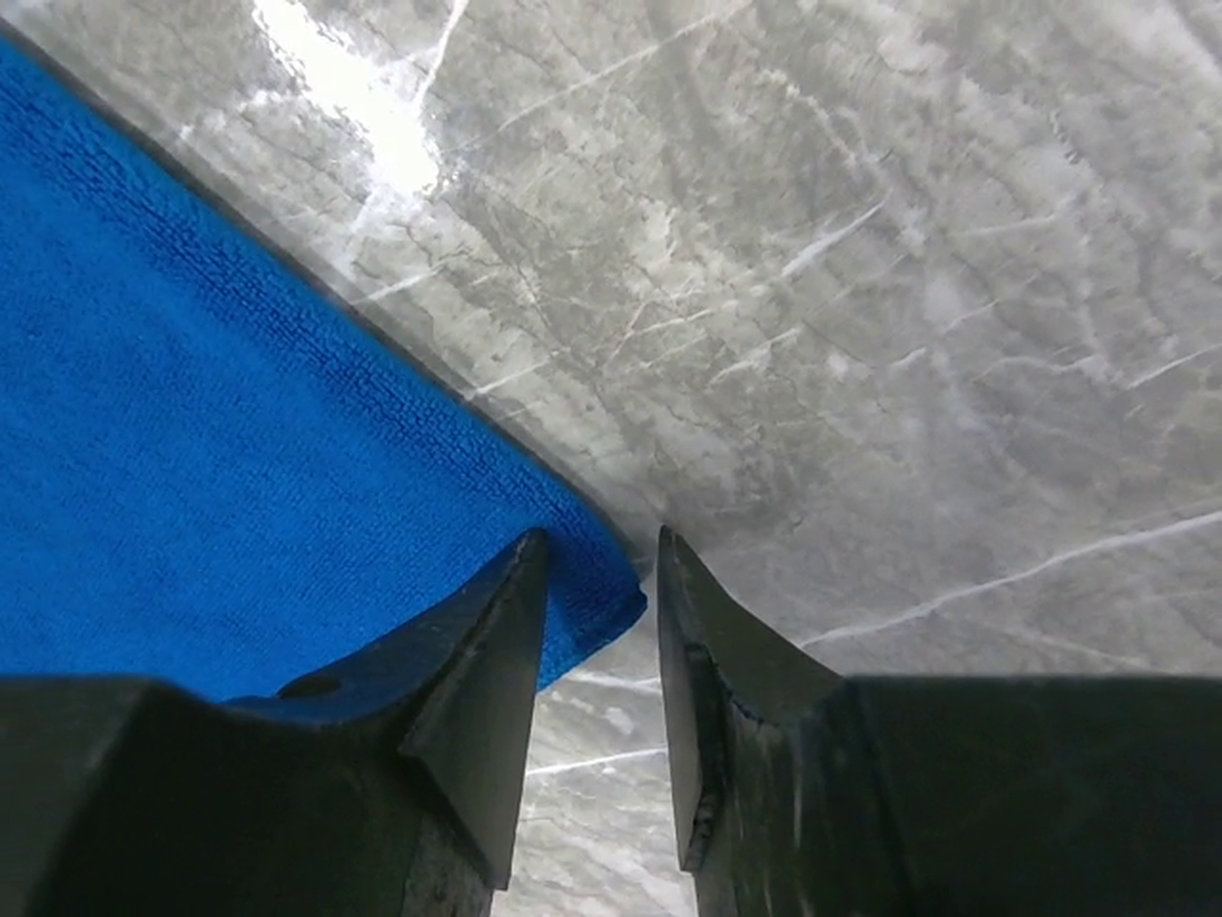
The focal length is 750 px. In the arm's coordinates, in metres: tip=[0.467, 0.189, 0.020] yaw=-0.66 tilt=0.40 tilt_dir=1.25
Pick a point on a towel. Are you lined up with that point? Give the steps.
Towel: pixel (243, 491)
Where the gripper would land: (600, 543)
Error right in the image ≈ -0.075 m
Error up in the image ≈ 0.007 m
Image right, in the arm's axes = (cos(yaw), sin(yaw)) = (cos(-0.66), sin(-0.66)) = (0.790, -0.613)
Image up, in the arm's axes = (-sin(yaw), cos(yaw)) = (0.613, 0.790)
Move = error right · image right + error up · image up = -0.075 · (0.790, -0.613) + 0.007 · (0.613, 0.790) = (-0.055, 0.052) m
Target = tip + move = (0.467, 0.189) + (-0.055, 0.052) = (0.412, 0.241) m
Distance to move = √((-0.055)² + 0.052²) = 0.076 m
Lined up (within 0.02 m)? 0.076 ≥ 0.02, so no
